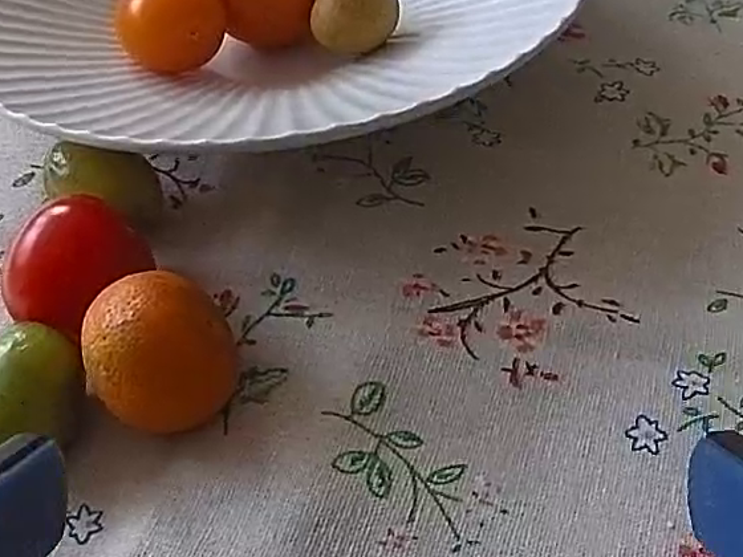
(1) the small smooth orange fruit near <159, 349> broader than 6.1 centimetres
A: Yes
B: No
Solution: B
